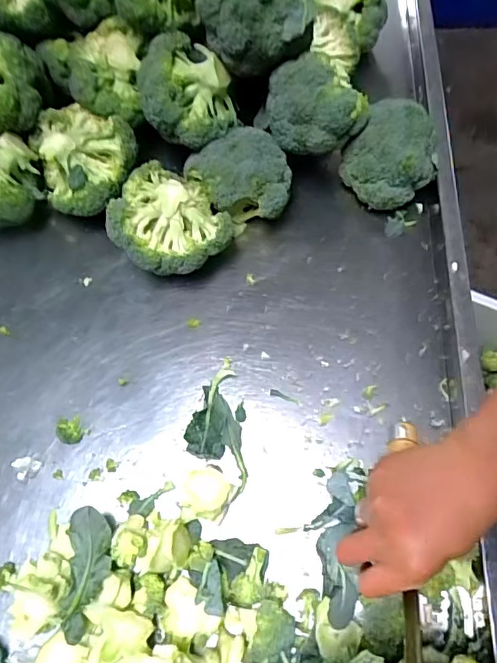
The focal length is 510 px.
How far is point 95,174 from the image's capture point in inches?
23.20

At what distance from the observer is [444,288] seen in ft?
1.918

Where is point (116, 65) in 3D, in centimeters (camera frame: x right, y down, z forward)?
(-15.0, -30.3, 57.9)

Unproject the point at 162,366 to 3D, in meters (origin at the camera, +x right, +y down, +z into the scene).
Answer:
(-0.094, 0.038, 0.562)

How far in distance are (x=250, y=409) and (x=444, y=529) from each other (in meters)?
0.239

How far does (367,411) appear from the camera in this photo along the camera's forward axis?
53.5 centimetres

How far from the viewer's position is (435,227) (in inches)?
24.24

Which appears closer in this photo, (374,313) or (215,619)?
(215,619)

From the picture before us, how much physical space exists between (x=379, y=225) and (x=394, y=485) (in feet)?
1.179

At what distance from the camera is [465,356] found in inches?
20.19

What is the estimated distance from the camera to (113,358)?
0.566 metres

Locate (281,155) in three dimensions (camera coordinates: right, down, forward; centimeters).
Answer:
(3.7, -19.6, 57.0)

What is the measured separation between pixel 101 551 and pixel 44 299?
299 millimetres

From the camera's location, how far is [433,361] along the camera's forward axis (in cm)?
55.0

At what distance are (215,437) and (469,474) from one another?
252mm

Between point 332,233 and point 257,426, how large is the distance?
0.254 metres

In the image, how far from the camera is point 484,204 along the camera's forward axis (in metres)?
1.486

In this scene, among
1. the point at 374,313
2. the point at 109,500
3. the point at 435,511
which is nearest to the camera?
the point at 435,511

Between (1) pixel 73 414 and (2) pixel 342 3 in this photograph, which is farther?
(2) pixel 342 3

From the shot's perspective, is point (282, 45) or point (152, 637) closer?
point (152, 637)

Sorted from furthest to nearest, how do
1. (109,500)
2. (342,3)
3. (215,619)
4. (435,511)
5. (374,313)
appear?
(342,3)
(374,313)
(109,500)
(215,619)
(435,511)

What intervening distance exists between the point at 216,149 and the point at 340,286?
0.681 feet

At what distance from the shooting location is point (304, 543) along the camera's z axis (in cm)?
48.4
